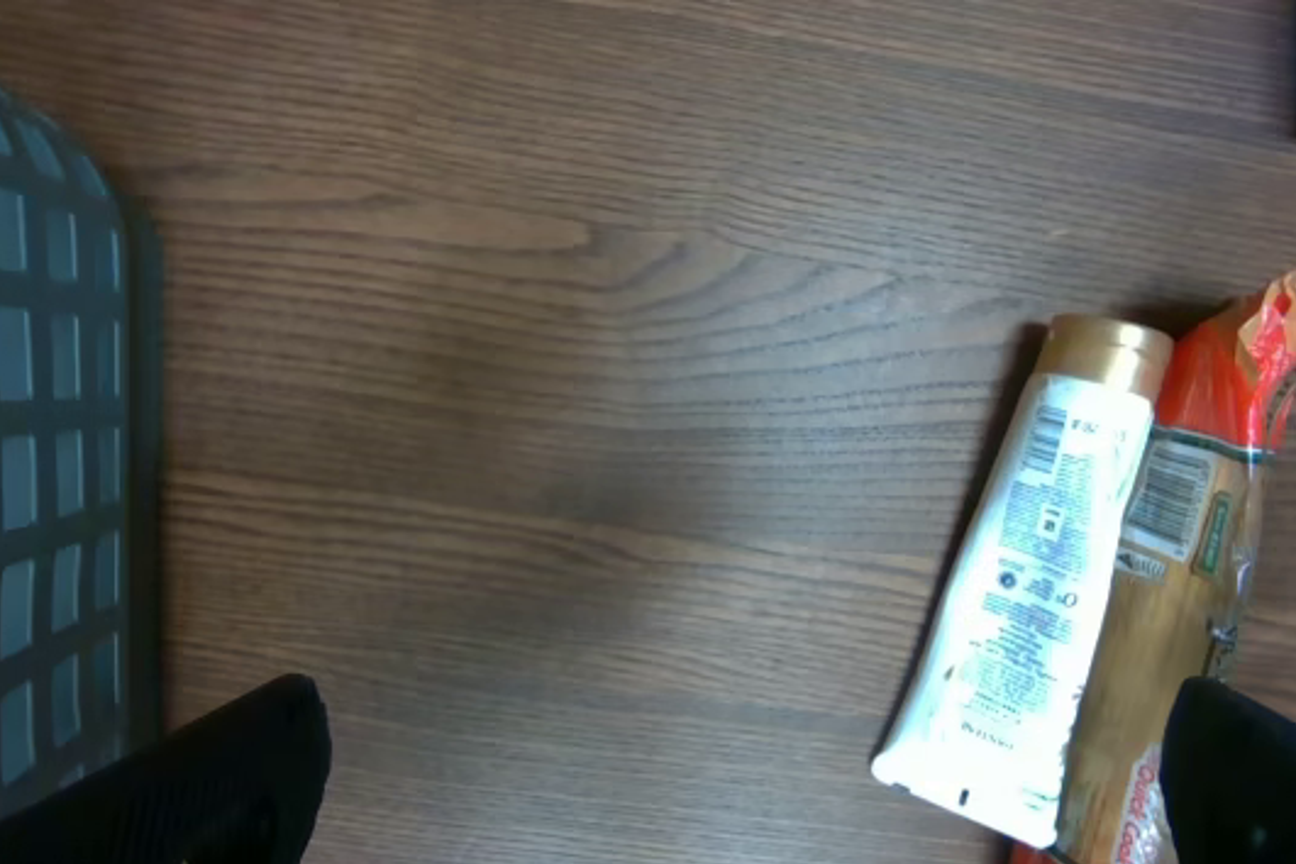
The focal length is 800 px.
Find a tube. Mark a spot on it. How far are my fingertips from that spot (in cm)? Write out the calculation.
Where the fingertips would meet: at (726, 723), depth ~ 9.5 cm
Tube: at (970, 752), depth ~ 32.8 cm
Ahead = object depth - fingertip depth = 32.8 - 9.5 = 23.3 cm
Right of the fingertips ~ 9.9 cm
Down from the fingertips ~ 9.5 cm
Distance = sqrt(ahead**2 + right**2 + down**2) = sqrt(23.3**2 + 9.9**2 + 9.5**2) = 27.0 cm
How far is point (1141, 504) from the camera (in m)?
0.312
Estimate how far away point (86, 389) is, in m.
0.263
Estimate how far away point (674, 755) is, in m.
0.343
